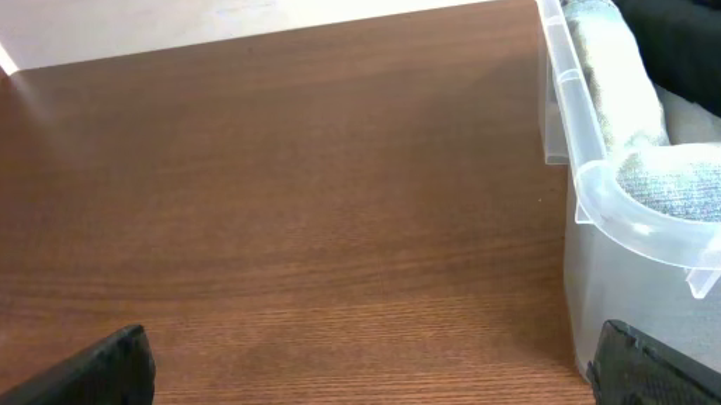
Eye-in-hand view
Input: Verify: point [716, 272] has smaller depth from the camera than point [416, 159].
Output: yes
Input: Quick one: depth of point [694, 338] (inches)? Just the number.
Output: 6
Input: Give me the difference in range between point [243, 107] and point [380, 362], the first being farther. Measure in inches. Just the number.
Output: 9
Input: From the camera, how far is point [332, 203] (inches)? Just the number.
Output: 14
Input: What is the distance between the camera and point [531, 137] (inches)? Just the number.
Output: 14
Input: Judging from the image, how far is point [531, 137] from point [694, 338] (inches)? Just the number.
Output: 9
